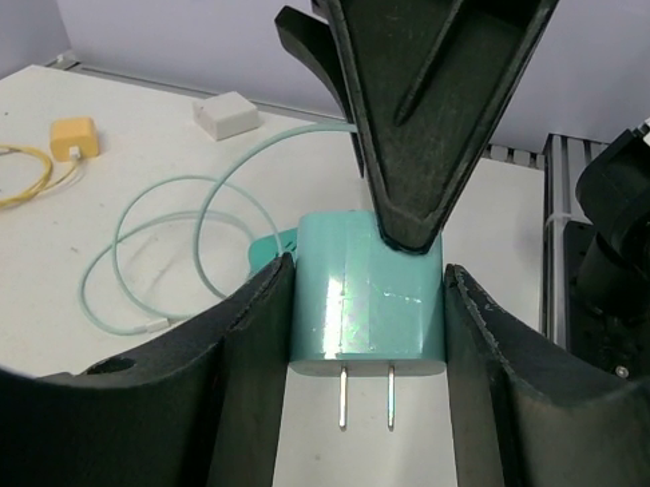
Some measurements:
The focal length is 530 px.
Is the white adapter too wide to fit between the fingers when they open to 60 millimetres? (Y/N)

Y

Which horizontal direction in the frame leads the white adapter to the plug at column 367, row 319?

right

With the white adapter as the destination, does the plug travel closer to the camera or farther from the camera?

farther

Compared to the white adapter, which way vertically is the plug in the image, down or up?

down

